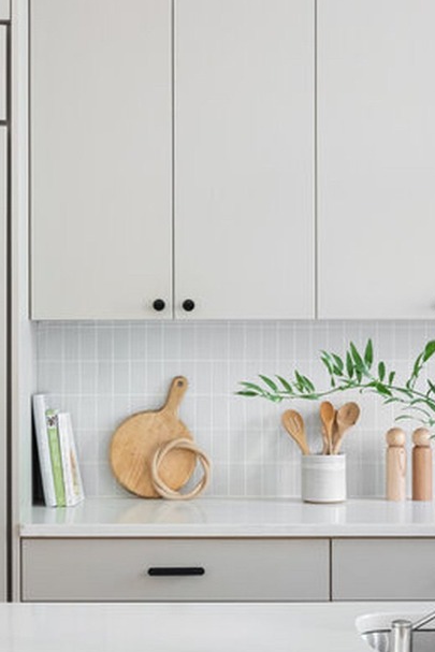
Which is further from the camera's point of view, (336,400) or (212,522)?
(336,400)

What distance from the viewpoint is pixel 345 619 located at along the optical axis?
2.11m

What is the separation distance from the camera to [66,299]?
357 cm

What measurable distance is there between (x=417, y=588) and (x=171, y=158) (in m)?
1.30

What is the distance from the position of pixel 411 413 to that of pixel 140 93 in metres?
1.25

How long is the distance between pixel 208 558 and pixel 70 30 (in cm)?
146

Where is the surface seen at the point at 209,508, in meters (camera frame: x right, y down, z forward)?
(-0.02, 0.50, 3.60)

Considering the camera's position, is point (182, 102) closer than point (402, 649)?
No

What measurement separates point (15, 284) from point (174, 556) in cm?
78

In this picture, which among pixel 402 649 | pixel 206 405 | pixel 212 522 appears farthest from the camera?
pixel 206 405

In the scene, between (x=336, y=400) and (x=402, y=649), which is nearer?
(x=402, y=649)

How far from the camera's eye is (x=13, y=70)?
321 centimetres

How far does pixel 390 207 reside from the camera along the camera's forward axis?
362 centimetres

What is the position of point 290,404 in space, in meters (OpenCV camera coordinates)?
(0.21, 0.23, 3.91)

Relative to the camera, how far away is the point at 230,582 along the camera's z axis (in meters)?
3.28

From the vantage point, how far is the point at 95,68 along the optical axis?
3583mm

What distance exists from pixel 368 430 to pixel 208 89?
1.11 metres

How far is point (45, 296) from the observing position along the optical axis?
3558 millimetres

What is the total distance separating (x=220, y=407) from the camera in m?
3.91

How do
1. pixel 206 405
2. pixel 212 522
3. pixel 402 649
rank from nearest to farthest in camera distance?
pixel 402 649 → pixel 212 522 → pixel 206 405

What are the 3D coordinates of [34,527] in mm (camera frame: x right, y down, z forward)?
(-448, 496, 3220)

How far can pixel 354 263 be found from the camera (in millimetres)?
3607

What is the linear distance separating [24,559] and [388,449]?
1132 millimetres
